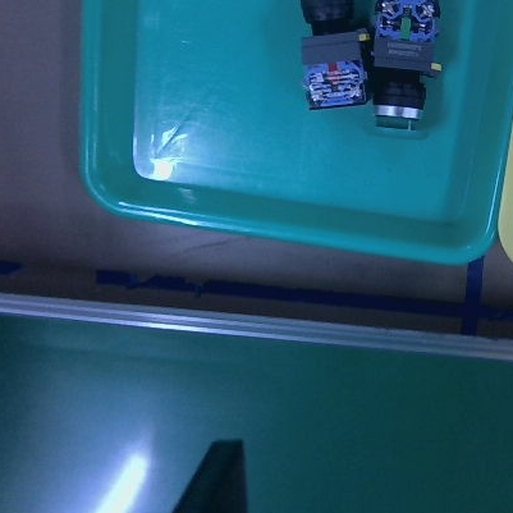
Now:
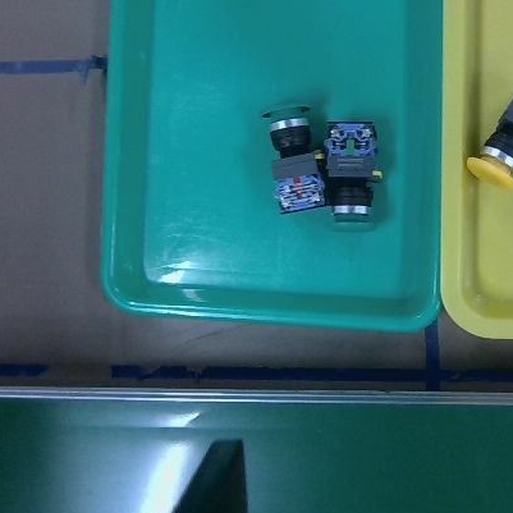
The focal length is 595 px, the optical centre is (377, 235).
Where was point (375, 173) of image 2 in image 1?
[434, 66]
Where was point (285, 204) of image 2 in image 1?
[316, 97]
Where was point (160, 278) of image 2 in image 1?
[153, 173]
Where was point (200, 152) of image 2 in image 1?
[206, 16]
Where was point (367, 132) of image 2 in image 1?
[430, 10]
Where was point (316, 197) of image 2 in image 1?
[356, 92]
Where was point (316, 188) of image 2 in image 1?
[357, 80]
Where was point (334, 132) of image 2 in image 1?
[386, 6]
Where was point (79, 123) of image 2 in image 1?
out of view
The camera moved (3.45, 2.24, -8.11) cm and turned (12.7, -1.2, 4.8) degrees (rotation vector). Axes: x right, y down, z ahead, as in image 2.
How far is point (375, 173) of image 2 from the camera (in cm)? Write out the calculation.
Match in image 1: (434, 66)
Lens distortion: small
Corrected for the turn = (434, 66) rotated by (-12.7, 1.2, -4.8) degrees = (436, 197)
Parallax in x = 436 - 375 = 61 px
Pixels from centre = 436 - 377 = 59 px
Depth = (focal length × move right - pixels from centre × move ahead) / parallax = (595 × 3.45 - 59 × (-8.11)) / 61 = (2052.75 - (-478.49)) / 61 = 2531.24 / 61 = 41.5 cm
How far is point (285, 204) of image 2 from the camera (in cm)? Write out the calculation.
Match in image 1: (316, 97)
Lens distortion: small
Corrected for the turn = (316, 97) rotated by (-12.7, 1.2, -4.8) degrees = (324, 236)
Parallax in x = 324 - 285 = 39 px
Pixels from centre = 324 - 377 = -53 px
Depth = (focal length × move right - pixels from centre × move ahead) / parallax = (595 × 3.45 - (-53) × (-8.11)) / 39 = (2052.75 - 429.83) / 39 = 1622.92 / 39 = 41.6 cm
